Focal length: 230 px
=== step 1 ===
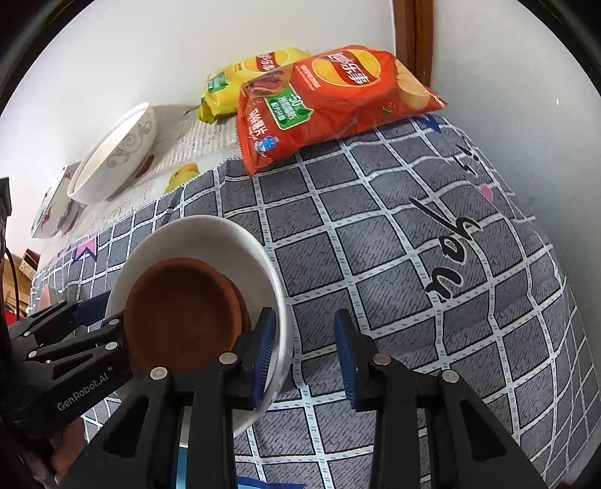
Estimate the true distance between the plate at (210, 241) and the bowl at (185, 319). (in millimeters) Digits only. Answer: 47
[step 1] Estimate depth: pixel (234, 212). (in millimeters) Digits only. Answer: 180
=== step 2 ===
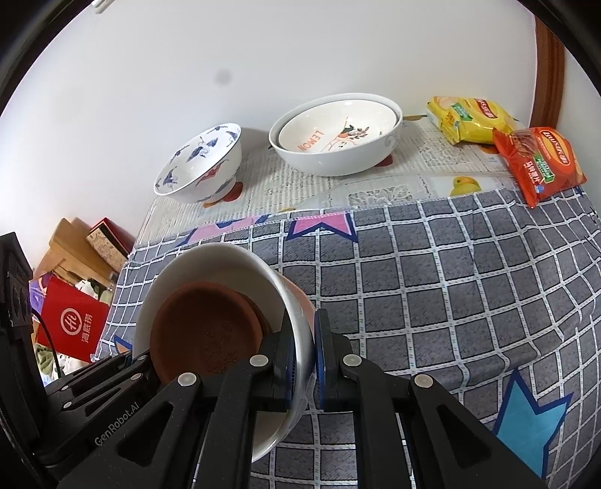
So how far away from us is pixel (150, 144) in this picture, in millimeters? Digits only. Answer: 391
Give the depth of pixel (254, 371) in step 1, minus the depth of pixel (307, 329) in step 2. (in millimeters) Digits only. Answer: -25
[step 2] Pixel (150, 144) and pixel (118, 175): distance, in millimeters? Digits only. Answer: 161
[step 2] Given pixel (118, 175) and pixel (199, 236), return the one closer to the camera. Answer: pixel (199, 236)
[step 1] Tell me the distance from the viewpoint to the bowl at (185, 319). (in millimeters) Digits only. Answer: 110
